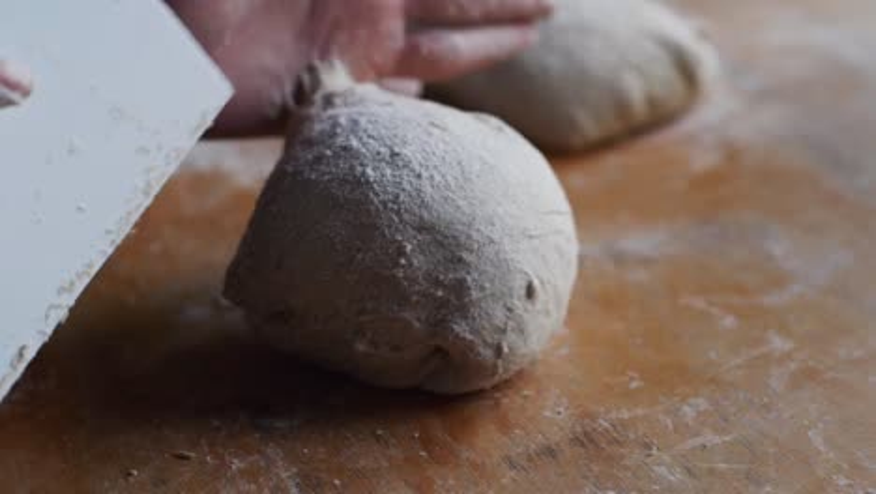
Operator: Looking at the picture, what's the actual width of the ball of dough @ (408, 244)?
Robot: Something like 15.0 centimeters.
